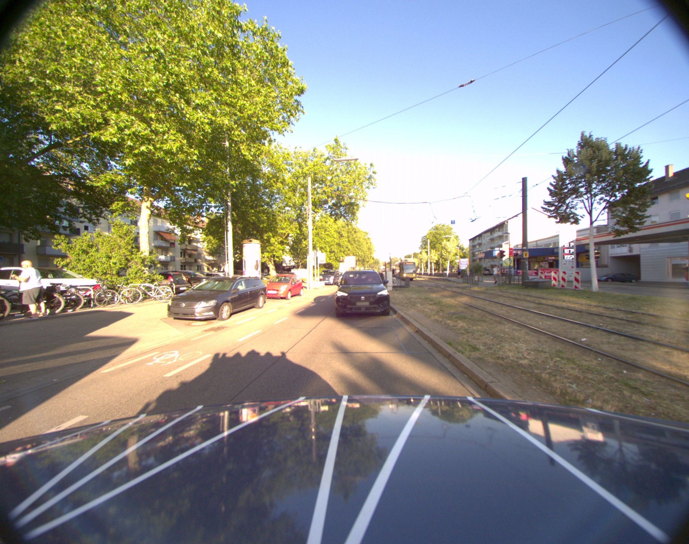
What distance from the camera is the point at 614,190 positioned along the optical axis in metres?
11.1

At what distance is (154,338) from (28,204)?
1260 inches

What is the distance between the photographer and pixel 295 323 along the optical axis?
26.8 ft

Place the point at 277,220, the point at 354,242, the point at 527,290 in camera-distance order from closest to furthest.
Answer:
the point at 527,290, the point at 277,220, the point at 354,242

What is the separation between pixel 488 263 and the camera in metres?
79.5

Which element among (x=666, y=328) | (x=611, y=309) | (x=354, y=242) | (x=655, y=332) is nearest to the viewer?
(x=655, y=332)

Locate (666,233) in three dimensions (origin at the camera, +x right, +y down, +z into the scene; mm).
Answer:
(28344, -3617, 21407)

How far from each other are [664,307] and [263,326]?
14020 millimetres

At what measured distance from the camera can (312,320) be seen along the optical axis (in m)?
8.73

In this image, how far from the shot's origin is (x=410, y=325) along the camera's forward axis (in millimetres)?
6780

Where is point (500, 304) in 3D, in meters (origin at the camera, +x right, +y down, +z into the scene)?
(6.96, 1.35, 10.87)

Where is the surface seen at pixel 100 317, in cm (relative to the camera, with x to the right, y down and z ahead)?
(-857, 148, 847)

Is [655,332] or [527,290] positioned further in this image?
[527,290]

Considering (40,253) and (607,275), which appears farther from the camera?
(607,275)

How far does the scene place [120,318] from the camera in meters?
8.41

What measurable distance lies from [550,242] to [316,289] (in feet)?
186

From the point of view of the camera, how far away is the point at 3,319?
7.05m

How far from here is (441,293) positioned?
53.1ft

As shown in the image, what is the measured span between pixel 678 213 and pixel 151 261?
179 feet

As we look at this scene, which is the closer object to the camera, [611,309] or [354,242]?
[611,309]

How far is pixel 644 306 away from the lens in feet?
29.4

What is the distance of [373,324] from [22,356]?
310 inches

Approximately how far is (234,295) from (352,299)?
4.36 m
